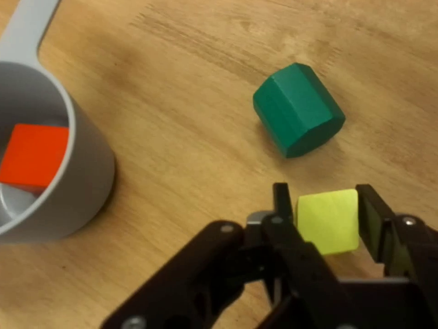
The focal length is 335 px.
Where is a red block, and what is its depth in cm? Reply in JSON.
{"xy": [33, 153], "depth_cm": 17.1}
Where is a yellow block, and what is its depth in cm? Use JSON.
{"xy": [328, 222], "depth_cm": 15.4}
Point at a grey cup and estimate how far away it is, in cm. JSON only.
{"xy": [94, 182], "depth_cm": 16.8}
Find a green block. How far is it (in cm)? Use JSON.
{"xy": [296, 109], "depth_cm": 16.8}
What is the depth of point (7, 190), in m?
0.19
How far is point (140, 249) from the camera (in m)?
0.19
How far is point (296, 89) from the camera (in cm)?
17.1
